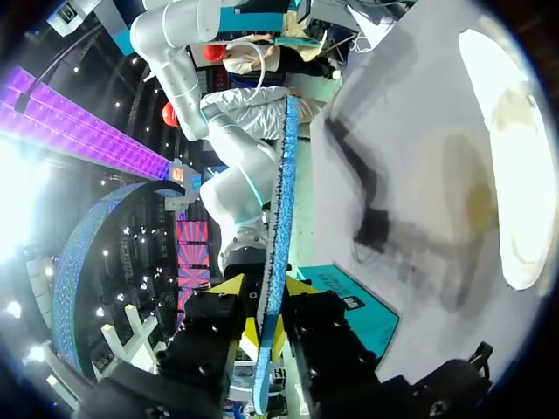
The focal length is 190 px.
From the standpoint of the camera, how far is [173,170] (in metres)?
5.37

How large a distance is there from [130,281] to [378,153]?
226.56 inches

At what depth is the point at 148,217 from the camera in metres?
4.74

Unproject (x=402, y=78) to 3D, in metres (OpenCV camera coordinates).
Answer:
(0.261, -0.265, 0.231)

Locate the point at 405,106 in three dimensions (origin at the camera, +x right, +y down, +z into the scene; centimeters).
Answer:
(26.0, -20.2, 25.0)

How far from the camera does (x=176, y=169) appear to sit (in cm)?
552.8

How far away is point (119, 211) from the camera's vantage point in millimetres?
3403

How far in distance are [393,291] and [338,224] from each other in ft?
1.04

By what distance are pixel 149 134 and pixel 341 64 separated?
17.659 feet

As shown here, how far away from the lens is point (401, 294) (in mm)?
282

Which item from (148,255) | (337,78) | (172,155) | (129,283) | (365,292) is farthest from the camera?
(172,155)

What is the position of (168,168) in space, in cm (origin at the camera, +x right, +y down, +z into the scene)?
(-334.0, -127.8, 512.3)

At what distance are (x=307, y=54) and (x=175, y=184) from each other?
529.0cm

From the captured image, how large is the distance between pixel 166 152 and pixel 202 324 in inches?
264.47

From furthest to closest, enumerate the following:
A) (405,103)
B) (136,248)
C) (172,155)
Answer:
(172,155), (136,248), (405,103)

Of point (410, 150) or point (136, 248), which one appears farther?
point (136, 248)

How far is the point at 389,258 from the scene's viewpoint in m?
0.34

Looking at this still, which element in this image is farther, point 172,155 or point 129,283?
point 172,155

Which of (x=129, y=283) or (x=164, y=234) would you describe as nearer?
(x=129, y=283)

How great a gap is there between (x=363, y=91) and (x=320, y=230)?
0.56 meters

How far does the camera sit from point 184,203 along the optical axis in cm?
600.9

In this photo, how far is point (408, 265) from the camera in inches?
10.89

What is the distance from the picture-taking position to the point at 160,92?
14.309ft
